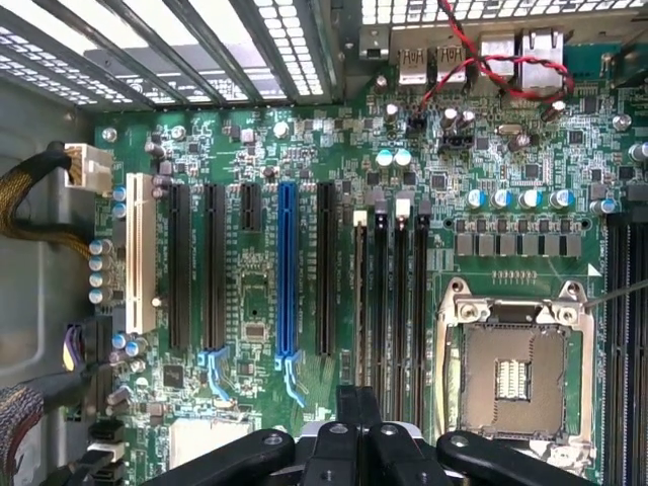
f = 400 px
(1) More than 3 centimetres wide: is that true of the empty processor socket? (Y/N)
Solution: Y
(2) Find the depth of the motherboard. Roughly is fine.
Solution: 21 centimetres
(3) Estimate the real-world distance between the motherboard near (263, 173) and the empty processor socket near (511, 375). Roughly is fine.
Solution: 17 centimetres
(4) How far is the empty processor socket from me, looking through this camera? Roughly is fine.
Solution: 20 centimetres
